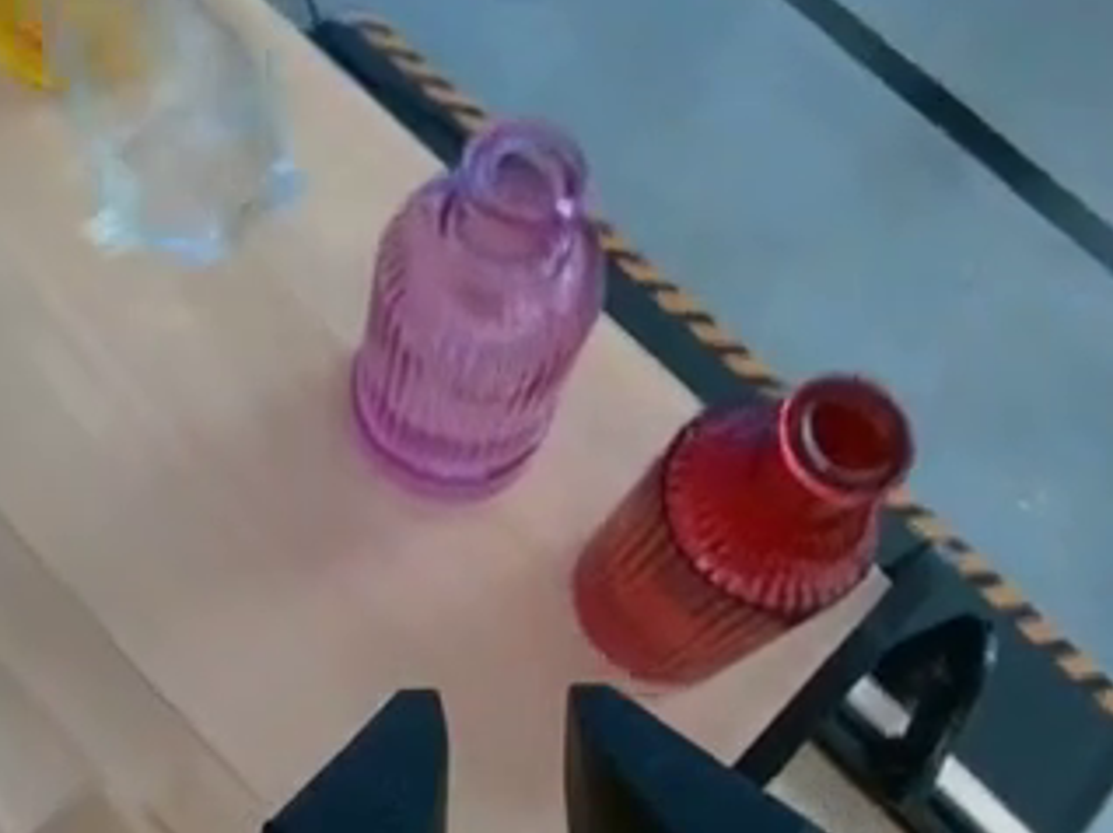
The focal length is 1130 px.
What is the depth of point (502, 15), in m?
1.705
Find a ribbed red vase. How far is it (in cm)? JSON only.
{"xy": [733, 544], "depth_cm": 26.7}
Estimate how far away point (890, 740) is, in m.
0.487
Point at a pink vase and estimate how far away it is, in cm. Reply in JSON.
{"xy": [491, 257], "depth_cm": 26.6}
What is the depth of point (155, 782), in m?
0.467
